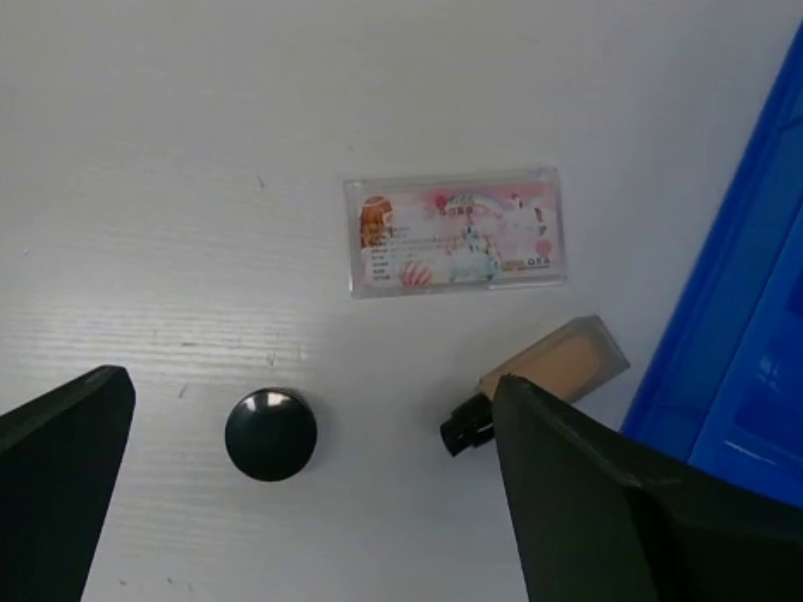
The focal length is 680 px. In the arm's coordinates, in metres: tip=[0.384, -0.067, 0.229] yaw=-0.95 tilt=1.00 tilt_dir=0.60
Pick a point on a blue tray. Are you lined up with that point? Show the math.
Blue tray: pixel (760, 411)
Going straight down, the gripper lands at: (309, 390)
Error right in the picture ≈ 0.244 m
Error up in the picture ≈ -0.010 m
Picture right, in the arm's axes = (cos(yaw), sin(yaw)) = (cos(-0.95), sin(-0.95)) = (0.582, -0.813)
Picture up, in the arm's axes = (-sin(yaw), cos(yaw)) = (0.813, 0.582)
Move = error right × picture right + error up × picture up = 0.244 × (0.582, -0.813) + (-0.010) × (0.813, 0.582) = (0.134, -0.204) m
New position = tip + move = (0.384, -0.067) + (0.134, -0.204) = (0.518, -0.271) m
Length of the move = √(0.134² + (-0.204)²) = 0.244 m
Lined up (within 0.02 m)? 0.244 ≥ 0.02, so no
